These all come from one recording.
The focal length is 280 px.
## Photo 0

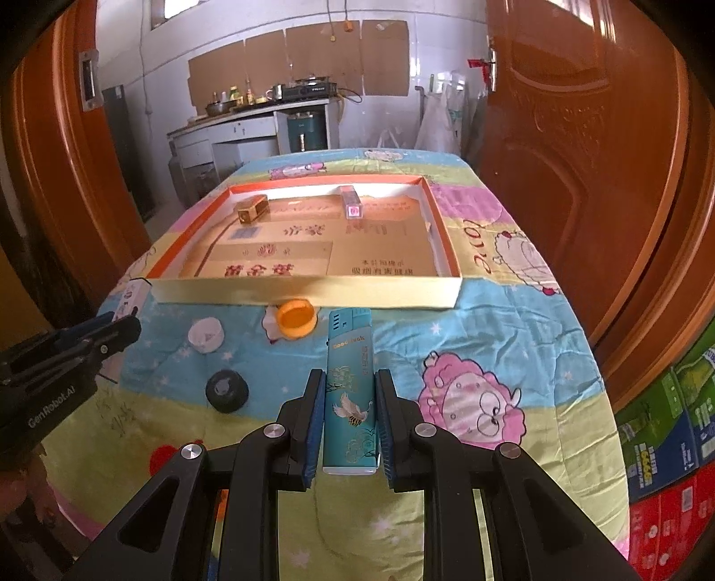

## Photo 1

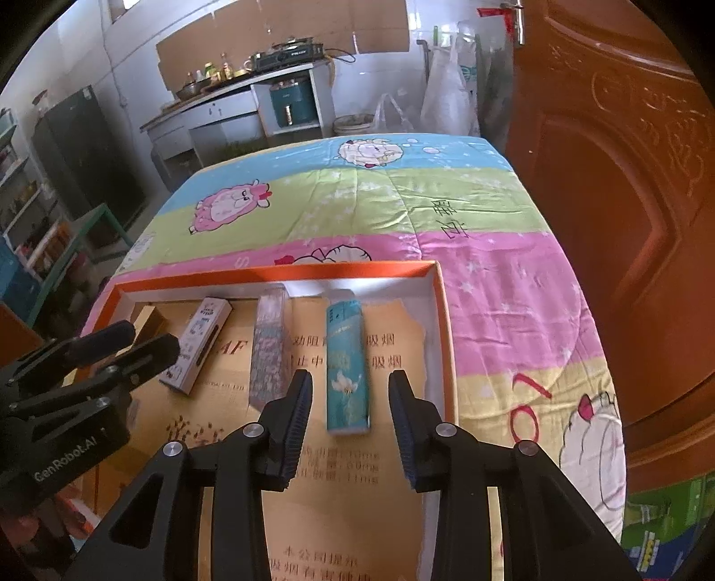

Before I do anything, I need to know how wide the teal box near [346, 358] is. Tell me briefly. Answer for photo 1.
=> About 2.3 cm, judging by the image.
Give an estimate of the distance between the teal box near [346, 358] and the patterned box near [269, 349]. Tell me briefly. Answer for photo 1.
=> Estimated: 4.5 cm.
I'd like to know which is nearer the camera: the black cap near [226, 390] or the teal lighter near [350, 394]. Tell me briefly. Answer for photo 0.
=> Should be the teal lighter.
